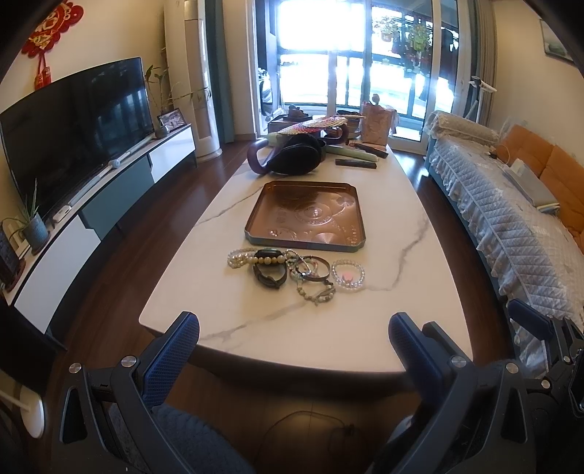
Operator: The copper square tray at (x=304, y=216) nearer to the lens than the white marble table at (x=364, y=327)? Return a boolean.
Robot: False
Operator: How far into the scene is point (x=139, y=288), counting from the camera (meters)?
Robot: It's 0.871 m away.
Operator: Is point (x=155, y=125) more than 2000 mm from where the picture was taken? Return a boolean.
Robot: False
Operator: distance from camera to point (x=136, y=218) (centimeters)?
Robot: About 126.3 cm from the camera.
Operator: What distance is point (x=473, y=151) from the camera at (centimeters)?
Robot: Maybe 105.4 cm.
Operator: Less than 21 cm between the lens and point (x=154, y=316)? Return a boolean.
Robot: False
